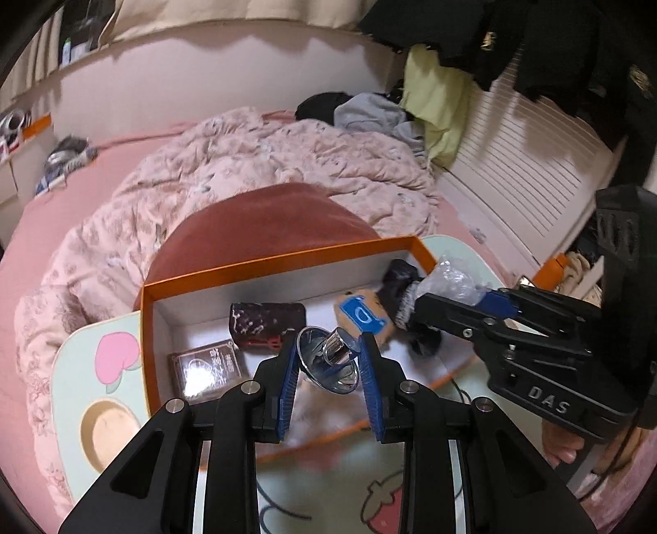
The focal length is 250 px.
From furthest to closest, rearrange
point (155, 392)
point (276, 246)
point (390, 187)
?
point (390, 187) > point (276, 246) > point (155, 392)

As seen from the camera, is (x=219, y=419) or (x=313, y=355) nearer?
(x=219, y=419)

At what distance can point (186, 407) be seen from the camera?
0.213 feet

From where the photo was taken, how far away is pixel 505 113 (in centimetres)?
55.4

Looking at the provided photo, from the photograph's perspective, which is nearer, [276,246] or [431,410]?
[431,410]

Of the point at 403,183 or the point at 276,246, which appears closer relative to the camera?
the point at 276,246

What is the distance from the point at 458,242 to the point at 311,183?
0.441m

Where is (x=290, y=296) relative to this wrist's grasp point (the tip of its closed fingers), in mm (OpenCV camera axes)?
(-31, -16, 89)

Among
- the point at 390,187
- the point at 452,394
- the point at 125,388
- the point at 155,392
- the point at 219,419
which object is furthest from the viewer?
the point at 390,187

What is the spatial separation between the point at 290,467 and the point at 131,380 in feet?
0.494

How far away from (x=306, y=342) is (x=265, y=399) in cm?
4.7

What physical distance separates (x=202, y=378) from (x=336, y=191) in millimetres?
637

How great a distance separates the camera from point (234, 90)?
87.5 centimetres

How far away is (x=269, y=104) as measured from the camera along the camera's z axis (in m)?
0.992

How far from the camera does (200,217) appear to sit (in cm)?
28.7

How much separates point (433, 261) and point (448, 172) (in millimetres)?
878

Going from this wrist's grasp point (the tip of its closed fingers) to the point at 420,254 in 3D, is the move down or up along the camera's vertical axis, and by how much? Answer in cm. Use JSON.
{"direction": "up", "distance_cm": 5.5}

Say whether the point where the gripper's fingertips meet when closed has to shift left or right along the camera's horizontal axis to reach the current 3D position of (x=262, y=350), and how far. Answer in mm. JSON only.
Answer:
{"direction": "left", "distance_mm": 52}

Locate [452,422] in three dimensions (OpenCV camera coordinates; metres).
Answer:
(0.040, 0.046, 0.062)

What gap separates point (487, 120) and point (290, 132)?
753 mm

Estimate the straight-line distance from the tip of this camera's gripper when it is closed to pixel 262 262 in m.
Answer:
0.080

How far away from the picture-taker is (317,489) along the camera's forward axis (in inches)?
5.36

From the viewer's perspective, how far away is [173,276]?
238mm

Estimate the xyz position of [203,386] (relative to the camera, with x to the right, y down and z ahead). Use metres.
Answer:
(-0.087, 0.079, 0.153)

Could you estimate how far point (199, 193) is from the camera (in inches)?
18.27

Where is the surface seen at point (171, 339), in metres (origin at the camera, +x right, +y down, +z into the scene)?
(-0.129, 0.053, 0.178)

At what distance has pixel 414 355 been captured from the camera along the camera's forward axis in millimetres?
211
